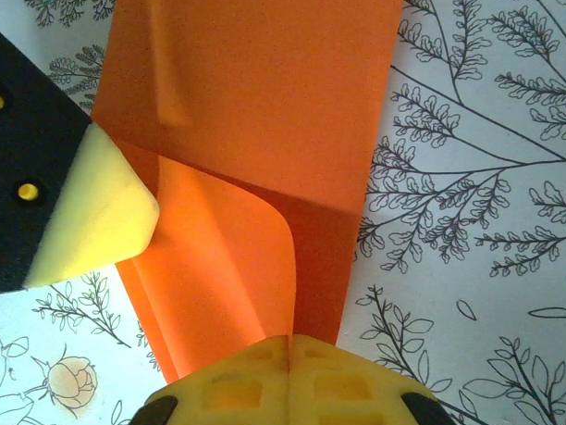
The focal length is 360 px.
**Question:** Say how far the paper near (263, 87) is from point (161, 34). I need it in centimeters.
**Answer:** 4.3 centimeters

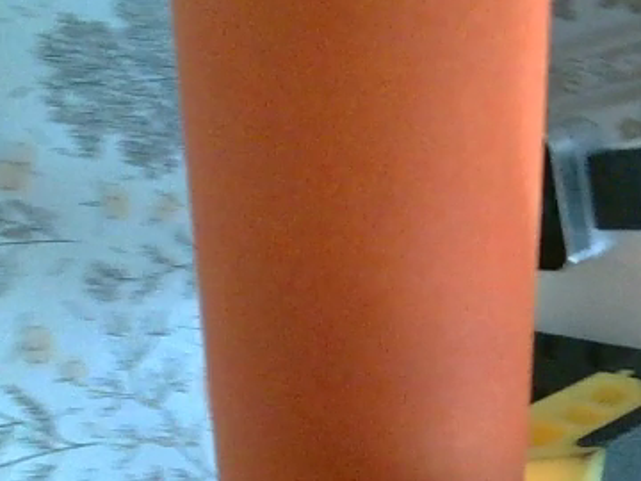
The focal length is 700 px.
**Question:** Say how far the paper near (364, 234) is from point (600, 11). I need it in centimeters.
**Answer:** 63.0 centimeters

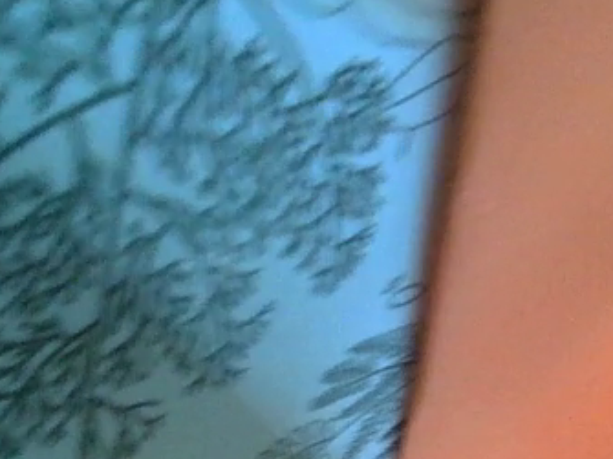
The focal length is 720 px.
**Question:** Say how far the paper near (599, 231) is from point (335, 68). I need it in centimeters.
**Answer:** 6.2 centimeters

